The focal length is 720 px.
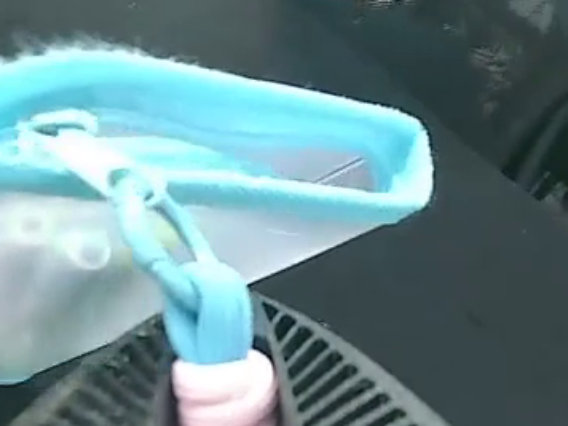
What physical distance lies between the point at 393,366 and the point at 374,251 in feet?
0.232

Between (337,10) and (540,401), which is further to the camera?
(337,10)

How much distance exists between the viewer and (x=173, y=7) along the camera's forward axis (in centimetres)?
50.0

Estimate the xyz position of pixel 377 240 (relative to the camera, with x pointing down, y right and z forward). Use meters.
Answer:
(0.016, 0.054, 0.416)

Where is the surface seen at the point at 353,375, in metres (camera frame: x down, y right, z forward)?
(0.023, 0.010, 0.103)

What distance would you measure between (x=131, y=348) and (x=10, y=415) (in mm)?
215

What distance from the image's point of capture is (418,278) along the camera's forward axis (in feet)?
1.336

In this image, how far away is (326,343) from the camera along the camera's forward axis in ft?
0.362

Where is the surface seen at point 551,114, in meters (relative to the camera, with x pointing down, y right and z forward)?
(-0.093, 0.251, 0.679)

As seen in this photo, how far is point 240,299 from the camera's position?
10.8cm

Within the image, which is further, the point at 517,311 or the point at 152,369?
the point at 517,311

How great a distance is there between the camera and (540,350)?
40.1 cm

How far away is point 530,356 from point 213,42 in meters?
0.281

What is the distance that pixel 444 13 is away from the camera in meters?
0.635

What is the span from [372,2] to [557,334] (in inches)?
13.86

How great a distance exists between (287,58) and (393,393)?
1.396 feet

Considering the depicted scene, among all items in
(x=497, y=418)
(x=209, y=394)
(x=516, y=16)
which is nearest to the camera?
(x=209, y=394)

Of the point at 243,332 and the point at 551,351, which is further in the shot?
the point at 551,351

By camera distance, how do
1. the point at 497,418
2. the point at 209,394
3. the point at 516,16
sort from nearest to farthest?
1. the point at 209,394
2. the point at 497,418
3. the point at 516,16

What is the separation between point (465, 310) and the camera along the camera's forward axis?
403 millimetres

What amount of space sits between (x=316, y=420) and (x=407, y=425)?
0.012 meters

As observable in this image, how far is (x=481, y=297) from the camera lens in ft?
1.353

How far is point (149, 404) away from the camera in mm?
97
